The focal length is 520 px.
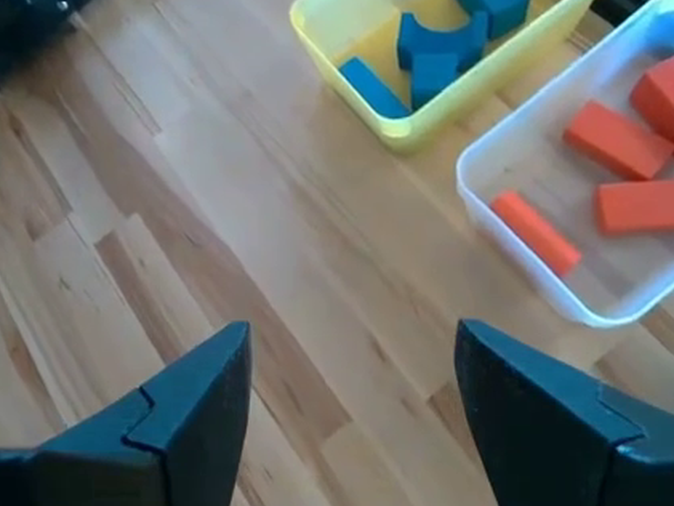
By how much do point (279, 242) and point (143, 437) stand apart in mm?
328

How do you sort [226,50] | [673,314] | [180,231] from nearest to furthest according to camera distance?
[673,314]
[180,231]
[226,50]

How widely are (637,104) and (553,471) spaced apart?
0.357 metres

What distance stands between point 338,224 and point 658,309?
212 mm

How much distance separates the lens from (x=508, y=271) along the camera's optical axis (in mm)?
353

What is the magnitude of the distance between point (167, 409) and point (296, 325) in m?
0.300

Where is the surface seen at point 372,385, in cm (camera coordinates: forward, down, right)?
(34.5, 8.7, 2.3)

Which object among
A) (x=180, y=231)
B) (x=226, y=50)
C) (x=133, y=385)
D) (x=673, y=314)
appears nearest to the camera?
(x=673, y=314)

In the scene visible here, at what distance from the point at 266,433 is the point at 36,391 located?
187 mm

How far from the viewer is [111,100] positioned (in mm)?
451

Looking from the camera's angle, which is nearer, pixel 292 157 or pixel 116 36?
pixel 292 157

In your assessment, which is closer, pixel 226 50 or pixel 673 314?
pixel 673 314

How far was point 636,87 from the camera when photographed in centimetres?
35.4

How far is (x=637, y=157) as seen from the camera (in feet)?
1.121

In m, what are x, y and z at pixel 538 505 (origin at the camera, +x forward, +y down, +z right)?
(0.077, 0.037, 0.029)

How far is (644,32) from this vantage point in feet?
1.142

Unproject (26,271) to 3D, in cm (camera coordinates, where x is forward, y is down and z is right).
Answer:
(41.5, 1.5, -25.8)

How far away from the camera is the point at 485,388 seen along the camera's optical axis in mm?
92

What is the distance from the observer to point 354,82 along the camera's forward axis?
1.286 feet

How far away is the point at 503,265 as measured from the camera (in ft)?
1.163

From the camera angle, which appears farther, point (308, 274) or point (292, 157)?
point (292, 157)

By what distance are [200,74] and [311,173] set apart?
142 mm

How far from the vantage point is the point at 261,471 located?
340 mm
